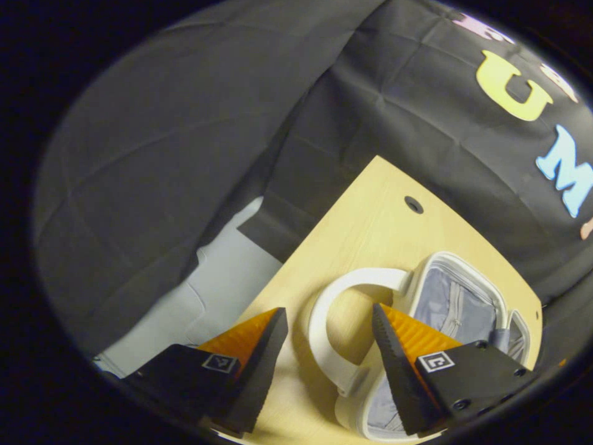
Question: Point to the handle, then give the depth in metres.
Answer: (319, 319), 0.181m

